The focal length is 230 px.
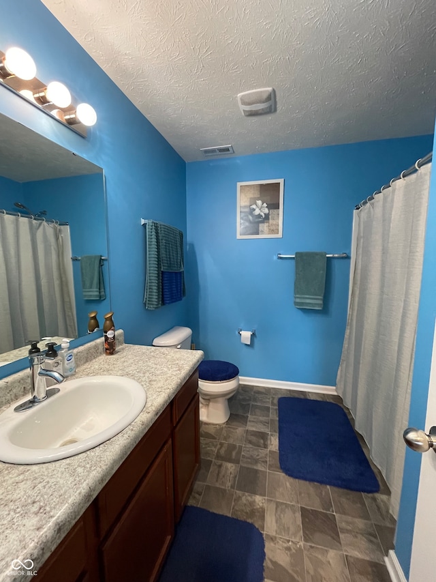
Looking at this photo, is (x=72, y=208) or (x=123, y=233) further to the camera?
(x=123, y=233)

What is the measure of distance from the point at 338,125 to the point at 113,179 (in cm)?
174

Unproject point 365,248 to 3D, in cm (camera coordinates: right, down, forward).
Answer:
(117, -34, 183)

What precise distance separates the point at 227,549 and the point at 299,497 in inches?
19.3

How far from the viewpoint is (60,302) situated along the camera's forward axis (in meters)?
1.12

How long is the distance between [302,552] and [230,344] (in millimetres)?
1624

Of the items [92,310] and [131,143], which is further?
[131,143]

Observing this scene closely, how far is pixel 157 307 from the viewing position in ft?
5.85

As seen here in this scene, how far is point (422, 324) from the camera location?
0.86 m

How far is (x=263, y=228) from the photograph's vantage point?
7.61 ft

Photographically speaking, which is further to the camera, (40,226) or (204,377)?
(204,377)

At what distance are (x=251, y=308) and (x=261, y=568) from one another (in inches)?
69.9

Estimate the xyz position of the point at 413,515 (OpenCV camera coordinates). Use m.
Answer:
(0.74, 0.85, 0.87)

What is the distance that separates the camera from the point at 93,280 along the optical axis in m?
1.30

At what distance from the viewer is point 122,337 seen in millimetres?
1488

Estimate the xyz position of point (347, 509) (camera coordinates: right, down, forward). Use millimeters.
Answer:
(707, 1194, 1261)

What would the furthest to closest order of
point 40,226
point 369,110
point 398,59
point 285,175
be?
point 285,175 → point 369,110 → point 398,59 → point 40,226

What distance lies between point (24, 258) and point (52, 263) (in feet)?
0.42

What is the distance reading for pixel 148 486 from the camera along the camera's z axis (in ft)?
2.75

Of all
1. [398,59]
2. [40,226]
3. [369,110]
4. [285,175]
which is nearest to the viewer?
[40,226]

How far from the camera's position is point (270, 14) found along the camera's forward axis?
1020 mm

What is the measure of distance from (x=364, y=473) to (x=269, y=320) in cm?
134

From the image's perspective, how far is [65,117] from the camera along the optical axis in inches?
42.6
